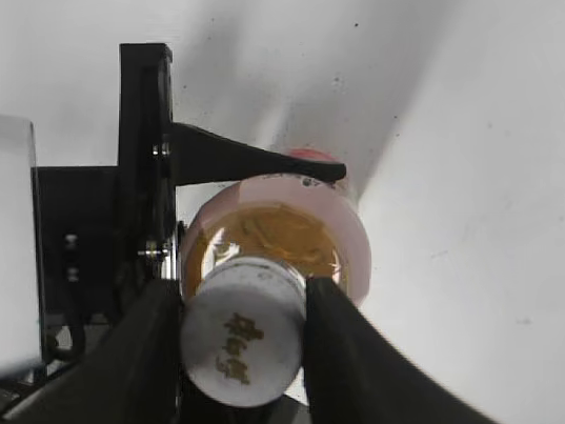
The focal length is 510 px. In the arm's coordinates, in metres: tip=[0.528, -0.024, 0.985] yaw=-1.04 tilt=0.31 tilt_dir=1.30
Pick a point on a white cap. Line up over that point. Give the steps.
White cap: pixel (241, 339)
Where the gripper would land: (244, 317)
Error right in the image: about 0.002 m
Error up in the image: about 0.002 m
Image right, in the arm's axes = (cos(yaw), sin(yaw)) = (cos(-1.04), sin(-1.04)) = (0.506, -0.862)
Image up, in the arm's axes = (-sin(yaw), cos(yaw)) = (0.862, 0.506)
Move = error right * image right + error up * image up = 0.002 * (0.506, -0.862) + 0.002 * (0.862, 0.506) = (0.003, -0.001) m
New position = tip + move = (0.528, -0.024) + (0.003, -0.001) = (0.531, -0.025) m
Length of the move = sqrt(0.003^2 + (-0.001)^2) = 0.003 m
Lined up before the move (within 0.02 m)? 0.003 < 0.02, so yes
